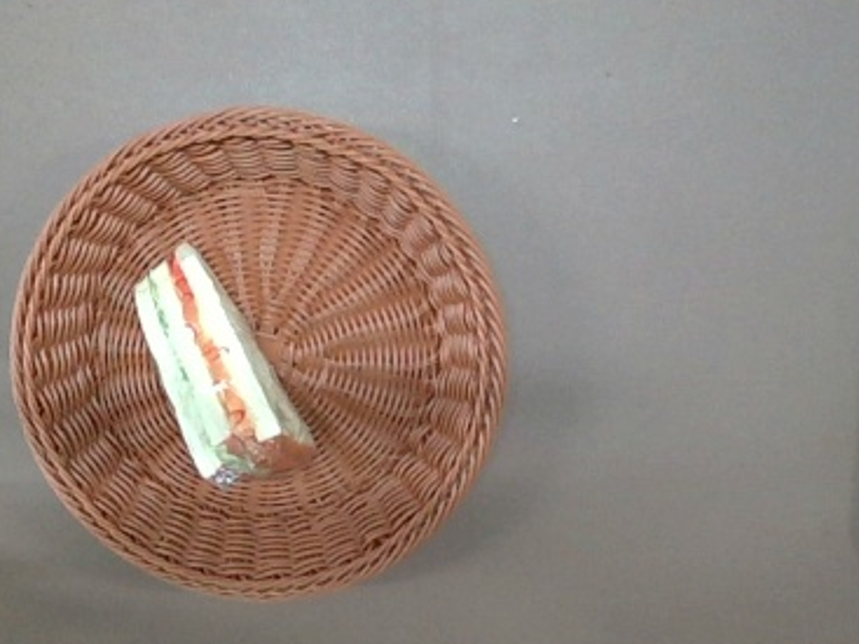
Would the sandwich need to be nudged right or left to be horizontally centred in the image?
Right.
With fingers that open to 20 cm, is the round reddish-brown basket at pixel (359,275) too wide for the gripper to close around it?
Yes.
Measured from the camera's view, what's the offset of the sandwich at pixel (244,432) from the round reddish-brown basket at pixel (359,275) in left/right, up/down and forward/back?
Left 6.2 cm / down 9.4 cm / back 9.0 cm.
